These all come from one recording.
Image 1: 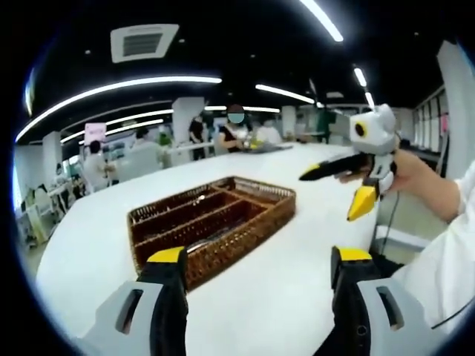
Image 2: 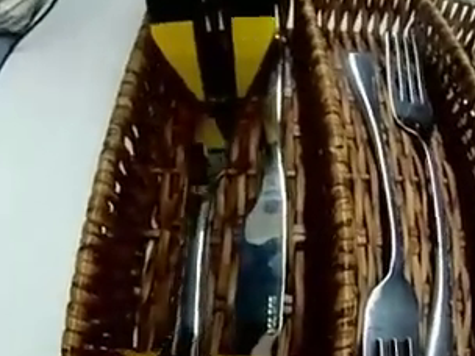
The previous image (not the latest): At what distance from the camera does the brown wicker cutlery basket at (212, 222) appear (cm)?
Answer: 30
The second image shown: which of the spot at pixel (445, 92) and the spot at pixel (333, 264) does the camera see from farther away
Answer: spot at pixel (445, 92)
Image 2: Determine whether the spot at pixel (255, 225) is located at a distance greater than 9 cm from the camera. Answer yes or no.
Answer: yes
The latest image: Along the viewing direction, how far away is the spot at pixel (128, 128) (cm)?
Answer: 13
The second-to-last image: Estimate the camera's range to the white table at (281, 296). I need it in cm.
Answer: 16
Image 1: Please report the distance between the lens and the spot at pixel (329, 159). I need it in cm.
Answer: 28
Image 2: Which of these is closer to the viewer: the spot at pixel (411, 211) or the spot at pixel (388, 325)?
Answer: spot at pixel (388, 325)
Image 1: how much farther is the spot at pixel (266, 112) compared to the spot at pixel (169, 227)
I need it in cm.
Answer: 413
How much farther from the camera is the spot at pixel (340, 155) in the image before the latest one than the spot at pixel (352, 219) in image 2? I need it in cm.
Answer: 17
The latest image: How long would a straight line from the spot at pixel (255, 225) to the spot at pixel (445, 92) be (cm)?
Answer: 14
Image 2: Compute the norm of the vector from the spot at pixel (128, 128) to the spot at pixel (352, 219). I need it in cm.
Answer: 9
